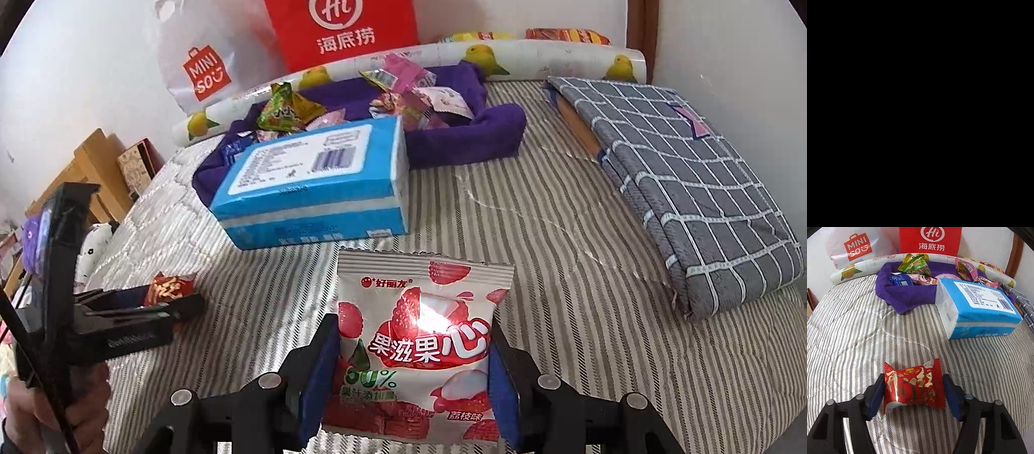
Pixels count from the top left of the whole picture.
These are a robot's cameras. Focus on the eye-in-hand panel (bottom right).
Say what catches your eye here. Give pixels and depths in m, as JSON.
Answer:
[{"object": "striped bed", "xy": [850, 338], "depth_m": 0.148}, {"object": "red foil snack packet", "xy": [913, 387], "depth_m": 0.093}]

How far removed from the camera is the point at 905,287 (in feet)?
0.542

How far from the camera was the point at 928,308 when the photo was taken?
19.5 centimetres

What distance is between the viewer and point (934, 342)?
0.152 meters

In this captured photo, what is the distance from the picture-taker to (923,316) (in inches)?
7.13

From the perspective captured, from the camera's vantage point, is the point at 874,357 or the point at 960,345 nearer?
the point at 874,357

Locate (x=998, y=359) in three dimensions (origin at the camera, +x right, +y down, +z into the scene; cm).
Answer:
(13.1, 2.9, 14.3)

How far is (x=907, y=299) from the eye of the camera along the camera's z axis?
0.563 feet

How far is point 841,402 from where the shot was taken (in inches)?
2.31

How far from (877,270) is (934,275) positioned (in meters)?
0.187

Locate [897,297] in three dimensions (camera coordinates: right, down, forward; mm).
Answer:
(-36, -70, 164)

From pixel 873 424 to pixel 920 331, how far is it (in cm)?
14.2

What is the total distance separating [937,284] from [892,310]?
0.308ft

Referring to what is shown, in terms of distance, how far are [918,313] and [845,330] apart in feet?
0.441

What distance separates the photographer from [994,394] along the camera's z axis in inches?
4.41

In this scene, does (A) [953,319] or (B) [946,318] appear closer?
(A) [953,319]

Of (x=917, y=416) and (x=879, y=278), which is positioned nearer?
(x=917, y=416)

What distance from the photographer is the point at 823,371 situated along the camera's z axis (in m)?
0.110
